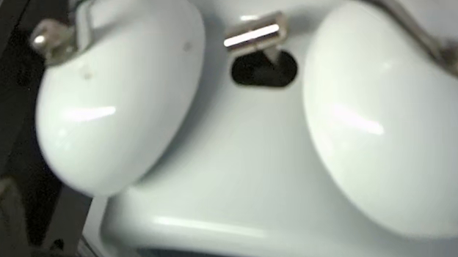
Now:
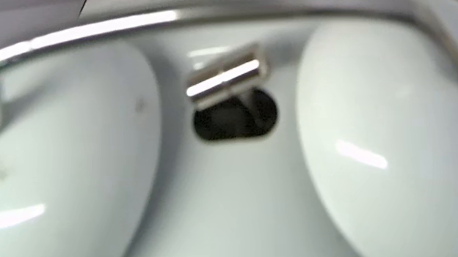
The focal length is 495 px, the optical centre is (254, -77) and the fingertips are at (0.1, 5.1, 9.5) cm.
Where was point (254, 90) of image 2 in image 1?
[281, 51]
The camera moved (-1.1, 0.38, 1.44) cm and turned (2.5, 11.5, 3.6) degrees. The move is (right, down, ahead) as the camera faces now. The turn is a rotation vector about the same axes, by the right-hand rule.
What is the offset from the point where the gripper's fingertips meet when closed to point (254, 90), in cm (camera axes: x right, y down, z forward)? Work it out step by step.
In image 1: (281, 51)
Lens distortion: small
With the camera's turn undone = (281, 51) rotated by (-2.5, -11.5, -3.6) degrees = (190, 77)
Parallax in x = 190 - 254 = -64 px
Pixels from centre = 190 - 254 = -64 px
Depth = (focal length × move right - pixels from centre × move ahead) / parallax = (495 × (-1.1) - (-64) × 1.44) / (-64) = (-544.5 - (-92.16)) / (-64) = -452.34 / (-64) = 7.1 cm
Right of the camera ≈ 0.0 cm
Down from the camera ≈ 2.2 cm
From the fingertips = (right, down, depth) - fingertips = (0.0, 2.2, 7.1) - (0.1, 5.1, 9.5) = (-0.1, -2.9, -2.4) cm
Between the fingers? no
